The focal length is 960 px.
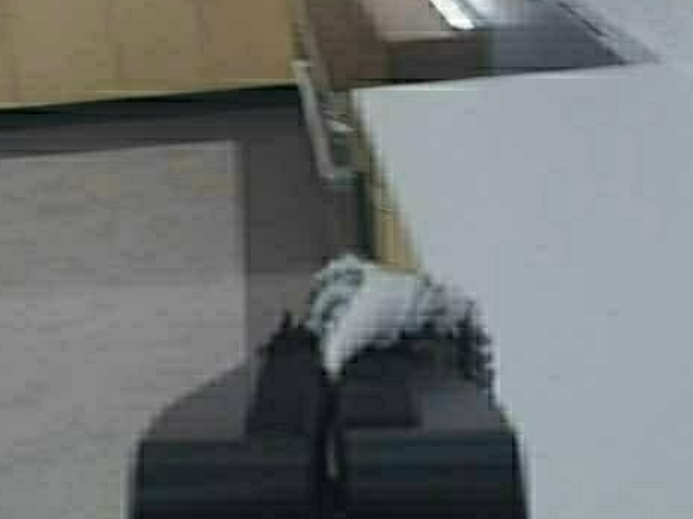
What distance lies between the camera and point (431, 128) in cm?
146.2

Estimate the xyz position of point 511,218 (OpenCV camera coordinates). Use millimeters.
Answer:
(205, -51, 1190)

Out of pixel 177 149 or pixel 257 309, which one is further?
pixel 177 149

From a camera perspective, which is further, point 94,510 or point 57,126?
point 57,126

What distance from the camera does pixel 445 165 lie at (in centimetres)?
134.3

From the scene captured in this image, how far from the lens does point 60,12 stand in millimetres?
3273

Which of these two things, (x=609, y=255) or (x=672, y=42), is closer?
(x=609, y=255)

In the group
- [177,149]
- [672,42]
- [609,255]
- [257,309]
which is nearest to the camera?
[609,255]

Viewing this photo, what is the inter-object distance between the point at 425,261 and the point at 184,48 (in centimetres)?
249.7

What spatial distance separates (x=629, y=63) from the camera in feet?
5.509

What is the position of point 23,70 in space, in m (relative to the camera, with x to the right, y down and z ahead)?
(-1.121, -0.658, 3.362)

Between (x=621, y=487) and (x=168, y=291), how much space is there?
1854mm

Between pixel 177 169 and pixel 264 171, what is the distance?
291 millimetres

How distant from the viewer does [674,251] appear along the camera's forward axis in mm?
1090

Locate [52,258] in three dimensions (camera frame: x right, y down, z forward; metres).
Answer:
(-0.812, -0.002, 2.676)

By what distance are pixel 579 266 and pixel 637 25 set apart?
84.6cm

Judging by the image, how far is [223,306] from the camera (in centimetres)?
241.5

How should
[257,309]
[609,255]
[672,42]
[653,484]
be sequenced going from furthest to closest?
[257,309]
[672,42]
[609,255]
[653,484]

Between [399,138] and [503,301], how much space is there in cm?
47.5

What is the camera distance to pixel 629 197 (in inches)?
47.86

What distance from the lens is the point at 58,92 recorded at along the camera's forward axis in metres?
3.413

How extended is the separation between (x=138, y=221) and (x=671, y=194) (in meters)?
1.914

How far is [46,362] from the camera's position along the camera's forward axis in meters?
2.265
